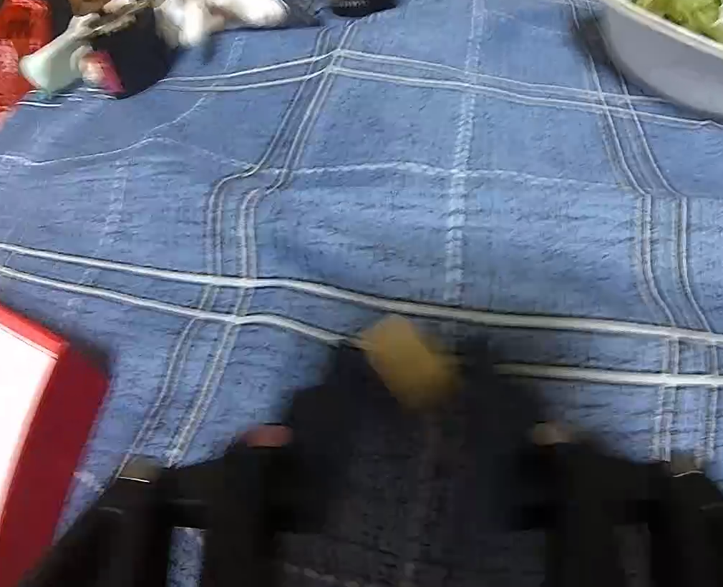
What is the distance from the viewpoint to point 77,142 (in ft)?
0.755

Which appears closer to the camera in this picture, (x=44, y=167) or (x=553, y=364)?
(x=553, y=364)

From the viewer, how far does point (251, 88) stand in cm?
22.4

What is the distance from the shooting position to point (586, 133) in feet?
0.562

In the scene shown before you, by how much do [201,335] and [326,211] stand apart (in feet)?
0.201

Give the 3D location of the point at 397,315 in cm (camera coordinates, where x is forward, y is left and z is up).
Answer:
(13.1, -1.1, -0.7)

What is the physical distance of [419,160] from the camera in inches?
6.60

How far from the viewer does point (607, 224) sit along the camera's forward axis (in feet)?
0.454

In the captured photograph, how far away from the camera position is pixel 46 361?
0.121 meters

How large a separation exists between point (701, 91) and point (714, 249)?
0.324ft

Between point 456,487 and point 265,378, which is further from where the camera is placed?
point 265,378

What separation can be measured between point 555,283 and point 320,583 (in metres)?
0.113

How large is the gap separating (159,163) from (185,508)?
0.553 feet

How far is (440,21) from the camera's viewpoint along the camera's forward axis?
240 mm

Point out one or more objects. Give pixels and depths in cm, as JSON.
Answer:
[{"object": "pale tan fruit", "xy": [409, 358], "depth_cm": 11.3}]

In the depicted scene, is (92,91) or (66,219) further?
(92,91)

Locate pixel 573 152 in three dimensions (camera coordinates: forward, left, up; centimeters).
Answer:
(16.4, -8.9, 5.8)

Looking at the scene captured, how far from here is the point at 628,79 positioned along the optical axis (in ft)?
0.629
